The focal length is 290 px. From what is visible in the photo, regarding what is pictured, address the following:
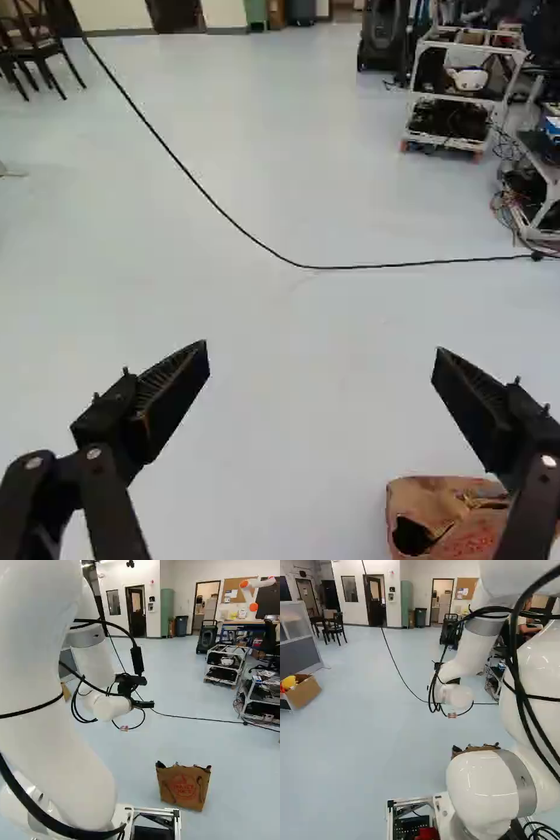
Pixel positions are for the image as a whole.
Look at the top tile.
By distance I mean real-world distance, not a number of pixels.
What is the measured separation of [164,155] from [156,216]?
30.49 inches

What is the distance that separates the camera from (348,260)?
1.358 metres

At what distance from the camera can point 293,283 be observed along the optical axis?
1.297 meters

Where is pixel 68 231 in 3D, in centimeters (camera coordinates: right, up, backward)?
(-113.6, 26.1, -171.5)

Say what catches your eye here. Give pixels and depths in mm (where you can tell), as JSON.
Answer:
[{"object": "black cable", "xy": [345, 267]}, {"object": "bag", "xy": [445, 516], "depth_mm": 459}]

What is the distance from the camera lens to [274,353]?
1.077 m

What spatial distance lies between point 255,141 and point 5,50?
2732 millimetres

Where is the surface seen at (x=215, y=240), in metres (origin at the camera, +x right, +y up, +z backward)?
(-0.328, 0.199, -1.549)

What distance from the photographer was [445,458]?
76.1 centimetres

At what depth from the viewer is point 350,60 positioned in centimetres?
371.1

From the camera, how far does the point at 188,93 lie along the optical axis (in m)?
3.160

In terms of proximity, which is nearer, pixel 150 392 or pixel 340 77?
pixel 150 392

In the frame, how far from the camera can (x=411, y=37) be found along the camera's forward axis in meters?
2.724

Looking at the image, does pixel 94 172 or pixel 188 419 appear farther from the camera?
pixel 94 172

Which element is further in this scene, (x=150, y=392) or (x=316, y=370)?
(x=316, y=370)

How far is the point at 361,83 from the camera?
10.145ft

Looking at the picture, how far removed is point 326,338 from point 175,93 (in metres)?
3.253

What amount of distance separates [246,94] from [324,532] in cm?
346.5
